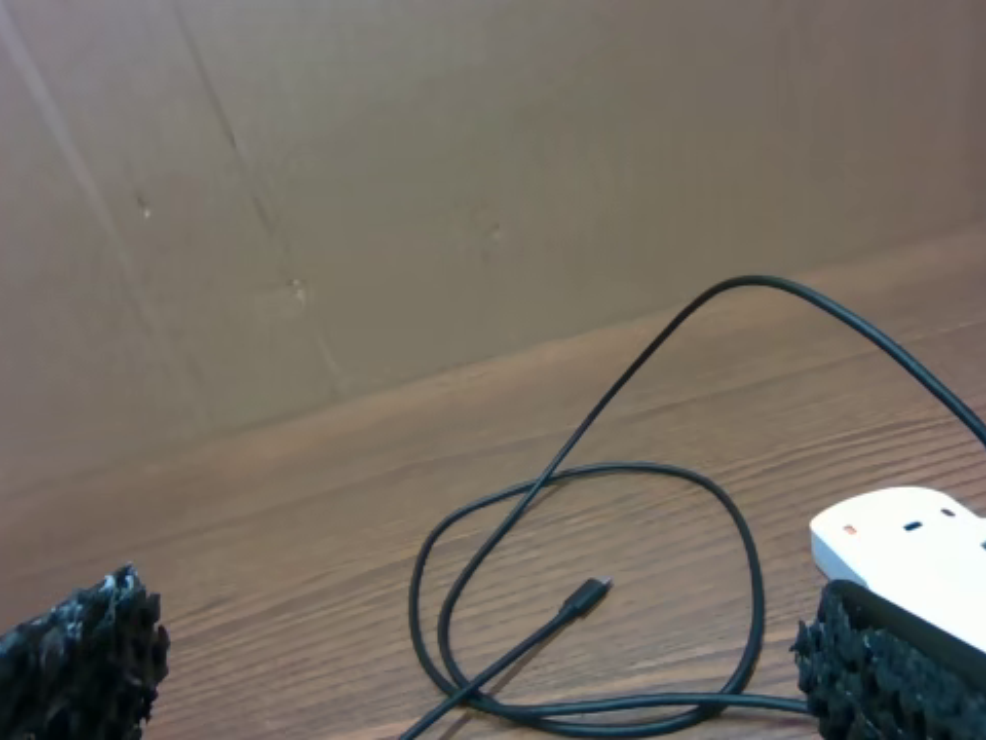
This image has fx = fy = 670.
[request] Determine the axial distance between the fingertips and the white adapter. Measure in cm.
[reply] Roughly 15.7 cm.
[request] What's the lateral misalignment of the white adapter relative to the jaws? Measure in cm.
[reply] Close to 17.3 cm right.
